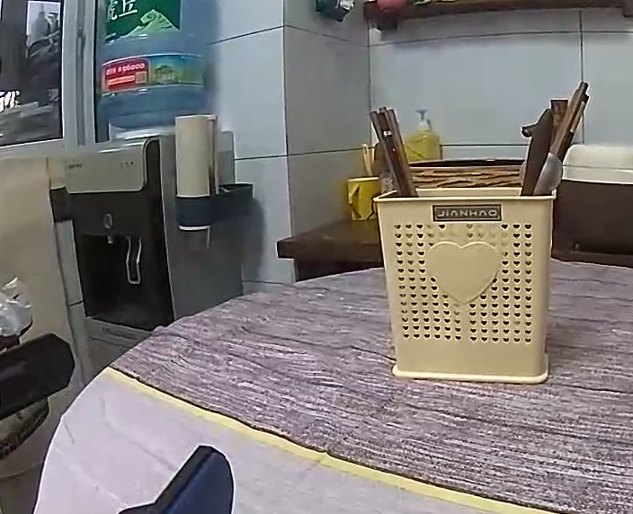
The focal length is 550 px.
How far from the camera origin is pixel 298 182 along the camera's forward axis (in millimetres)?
1291

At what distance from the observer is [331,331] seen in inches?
23.66

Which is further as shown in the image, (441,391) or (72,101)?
(72,101)

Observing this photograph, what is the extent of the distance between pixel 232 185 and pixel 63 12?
0.684 m

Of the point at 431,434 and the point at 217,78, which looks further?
the point at 217,78

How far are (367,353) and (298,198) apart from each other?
0.804 m

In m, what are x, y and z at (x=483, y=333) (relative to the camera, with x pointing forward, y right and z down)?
(0.430, 0.134, 0.062)

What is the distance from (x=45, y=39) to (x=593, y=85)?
143.2 centimetres

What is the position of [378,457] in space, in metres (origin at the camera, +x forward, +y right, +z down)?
(0.347, 0.038, 0.132)

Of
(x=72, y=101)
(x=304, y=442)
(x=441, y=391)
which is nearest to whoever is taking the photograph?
(x=304, y=442)

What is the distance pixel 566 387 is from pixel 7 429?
2.404 ft

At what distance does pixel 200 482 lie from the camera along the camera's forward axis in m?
0.102

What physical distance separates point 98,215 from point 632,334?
111.6 cm

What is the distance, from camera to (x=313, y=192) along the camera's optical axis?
52.76 inches

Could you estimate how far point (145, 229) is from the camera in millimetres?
1141

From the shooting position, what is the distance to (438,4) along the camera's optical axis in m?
1.291

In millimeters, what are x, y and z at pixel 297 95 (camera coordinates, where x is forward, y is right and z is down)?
(1259, -56, -374)

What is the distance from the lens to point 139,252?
3.867ft

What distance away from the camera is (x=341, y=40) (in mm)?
1386

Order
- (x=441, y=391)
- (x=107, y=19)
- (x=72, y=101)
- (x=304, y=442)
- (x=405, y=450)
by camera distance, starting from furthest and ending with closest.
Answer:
(x=72, y=101) > (x=107, y=19) > (x=441, y=391) > (x=304, y=442) > (x=405, y=450)

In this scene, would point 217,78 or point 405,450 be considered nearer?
point 405,450

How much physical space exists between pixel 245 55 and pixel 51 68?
0.544 m

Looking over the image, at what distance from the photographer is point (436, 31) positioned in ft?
4.592
